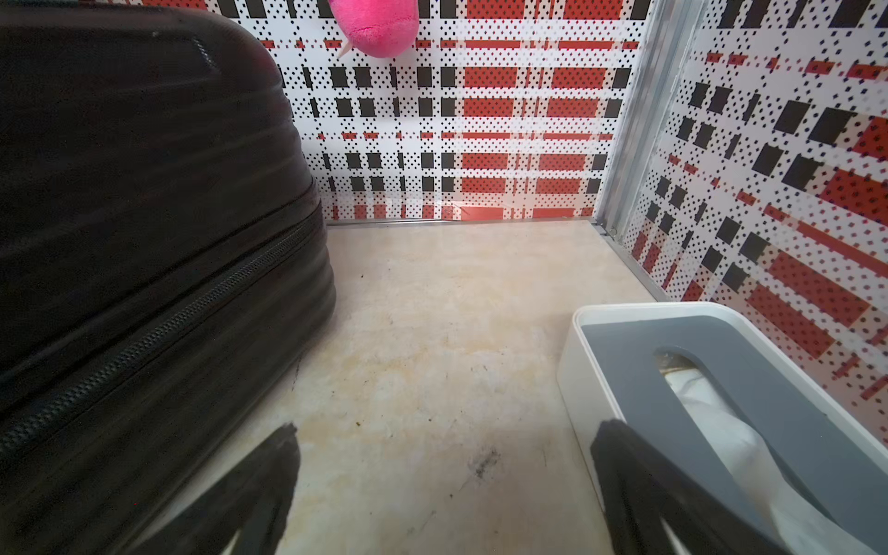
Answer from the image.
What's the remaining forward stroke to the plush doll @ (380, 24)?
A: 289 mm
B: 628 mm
A
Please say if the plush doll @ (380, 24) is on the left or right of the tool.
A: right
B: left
B
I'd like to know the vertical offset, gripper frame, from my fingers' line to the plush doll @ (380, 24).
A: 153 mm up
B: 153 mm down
A
